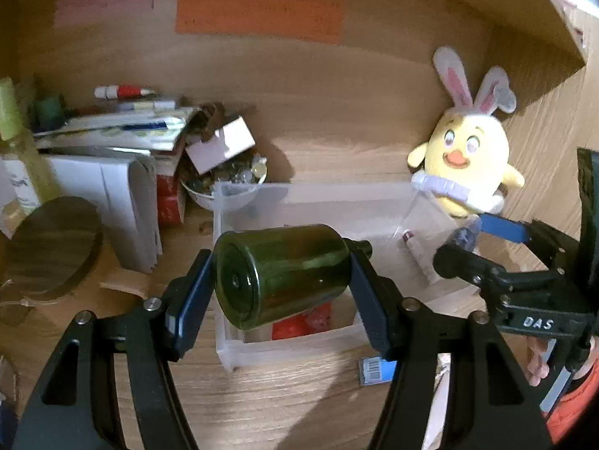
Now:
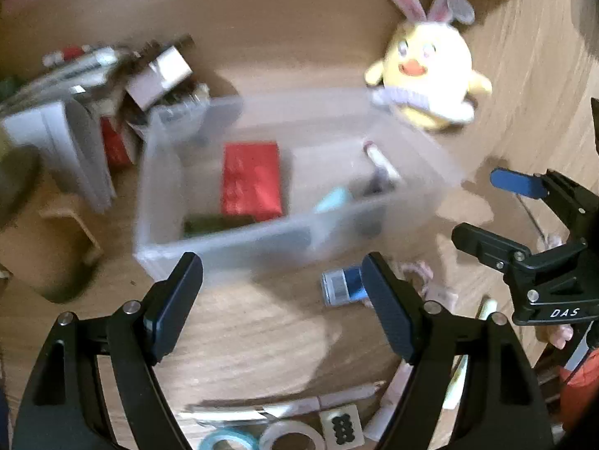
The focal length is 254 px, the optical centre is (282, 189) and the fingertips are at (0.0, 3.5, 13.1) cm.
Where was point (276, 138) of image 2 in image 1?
[326, 221]
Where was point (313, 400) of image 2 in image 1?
out of view
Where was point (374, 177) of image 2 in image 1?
[413, 269]
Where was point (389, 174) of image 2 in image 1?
[425, 265]
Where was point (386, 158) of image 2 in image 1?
[423, 250]
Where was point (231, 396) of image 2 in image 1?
out of view
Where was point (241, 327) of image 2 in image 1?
[285, 398]
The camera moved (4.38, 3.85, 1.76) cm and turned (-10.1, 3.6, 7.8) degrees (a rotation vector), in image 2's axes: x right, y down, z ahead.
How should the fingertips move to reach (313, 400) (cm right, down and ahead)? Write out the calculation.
Match in image 1: out of view, so can't triangulate
Estimated depth ≈ 12.0 cm
Right of the camera ≈ 2.0 cm
Down from the camera ≈ 13.5 cm
From the fingertips = (right, down, depth) - fingertips = (2.0, 13.5, 12.0) - (0.0, 3.5, 13.1) = (2.0, 10.0, -1.1) cm
Between the fingers? no
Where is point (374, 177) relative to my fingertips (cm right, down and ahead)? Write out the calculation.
Match in image 1: (413, 269)
Lens distortion: too large to triangulate
Estimated depth ≈ 25.5 cm
Right of the camera ≈ 9.8 cm
Down from the camera ≈ -1.3 cm
From the fingertips = (right, down, depth) - fingertips = (9.8, -1.3, 25.5) - (0.0, 3.5, 13.1) = (9.8, -4.8, 12.4) cm
Between the fingers? no
